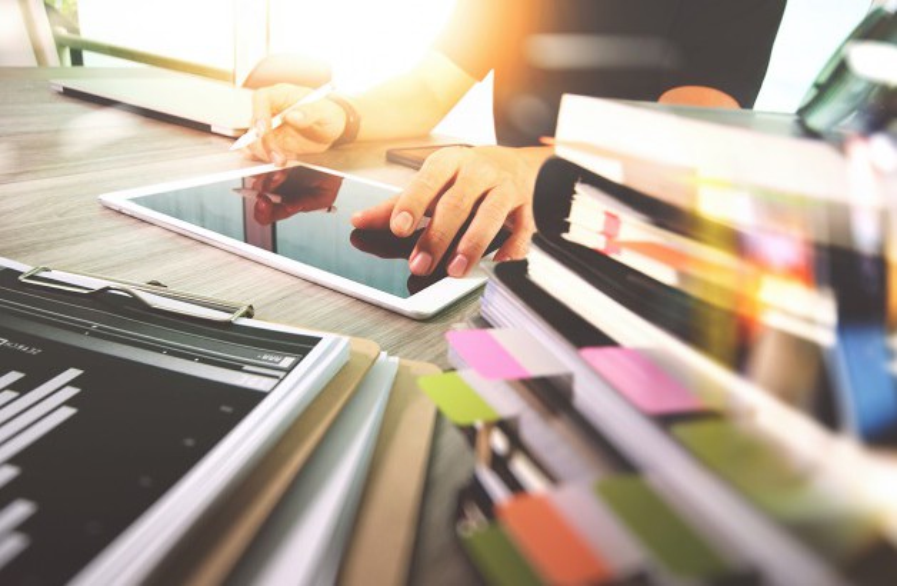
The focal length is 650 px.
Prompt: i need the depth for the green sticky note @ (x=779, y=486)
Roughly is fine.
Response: 14 cm

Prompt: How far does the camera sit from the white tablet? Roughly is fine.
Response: 40 cm

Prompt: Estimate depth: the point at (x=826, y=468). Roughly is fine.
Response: 14 cm

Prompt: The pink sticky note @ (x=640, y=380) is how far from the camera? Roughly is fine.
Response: 17 cm

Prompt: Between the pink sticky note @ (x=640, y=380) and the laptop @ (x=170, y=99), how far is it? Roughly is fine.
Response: 71 cm

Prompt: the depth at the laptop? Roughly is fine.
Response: 73 cm

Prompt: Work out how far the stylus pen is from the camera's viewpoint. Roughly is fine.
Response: 59 cm

